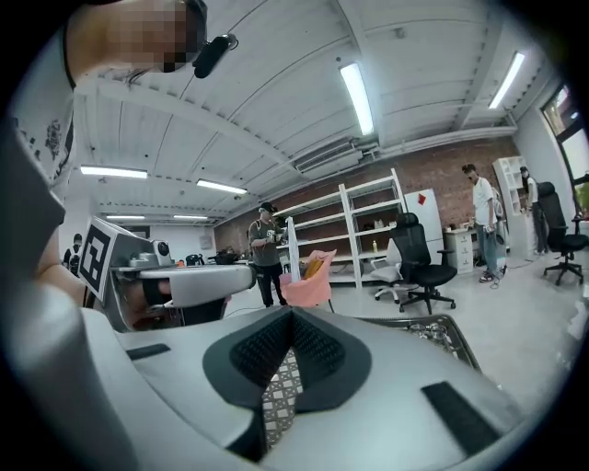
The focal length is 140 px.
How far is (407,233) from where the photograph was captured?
55.71 inches

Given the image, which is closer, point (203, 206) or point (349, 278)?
point (349, 278)

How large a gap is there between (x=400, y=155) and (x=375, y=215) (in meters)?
1.336

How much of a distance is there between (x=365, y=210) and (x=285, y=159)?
170.0 centimetres

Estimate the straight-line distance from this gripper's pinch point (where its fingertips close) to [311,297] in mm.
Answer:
1392

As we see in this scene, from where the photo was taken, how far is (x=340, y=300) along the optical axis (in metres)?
1.886

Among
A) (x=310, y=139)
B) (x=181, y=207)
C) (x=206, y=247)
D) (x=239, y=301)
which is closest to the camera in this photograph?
(x=310, y=139)

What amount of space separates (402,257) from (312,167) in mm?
2173

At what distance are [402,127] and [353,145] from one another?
1026 mm

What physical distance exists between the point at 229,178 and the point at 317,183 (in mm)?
2023

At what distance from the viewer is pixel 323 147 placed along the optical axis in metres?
2.272

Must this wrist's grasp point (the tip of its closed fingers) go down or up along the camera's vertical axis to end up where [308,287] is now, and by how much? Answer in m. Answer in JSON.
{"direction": "down", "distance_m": 0.488}

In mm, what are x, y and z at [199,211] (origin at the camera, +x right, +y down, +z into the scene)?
(-3226, -745, 4054)

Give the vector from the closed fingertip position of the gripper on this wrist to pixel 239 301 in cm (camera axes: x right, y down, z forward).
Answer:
(-105.7, 123.1, 226.0)

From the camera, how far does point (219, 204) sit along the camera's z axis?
4.022 m

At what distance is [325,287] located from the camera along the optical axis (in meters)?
1.420

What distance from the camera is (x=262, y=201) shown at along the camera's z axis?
4030 mm

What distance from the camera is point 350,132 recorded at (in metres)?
1.952

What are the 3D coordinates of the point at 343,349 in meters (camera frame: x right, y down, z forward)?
(0.032, 0.077, 0.074)

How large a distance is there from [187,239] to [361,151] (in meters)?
5.908

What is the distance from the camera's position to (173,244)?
3.959m

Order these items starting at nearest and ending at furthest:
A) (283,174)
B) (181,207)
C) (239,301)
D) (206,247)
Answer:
(239,301), (283,174), (181,207), (206,247)

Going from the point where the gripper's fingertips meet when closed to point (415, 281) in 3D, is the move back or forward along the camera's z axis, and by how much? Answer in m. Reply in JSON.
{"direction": "forward", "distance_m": 0.982}

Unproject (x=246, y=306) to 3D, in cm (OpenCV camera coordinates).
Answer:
(-83.7, 123.4, 210.0)

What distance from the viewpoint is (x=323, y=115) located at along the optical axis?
1.598 m

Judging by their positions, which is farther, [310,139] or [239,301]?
[239,301]

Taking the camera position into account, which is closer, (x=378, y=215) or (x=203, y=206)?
(x=378, y=215)
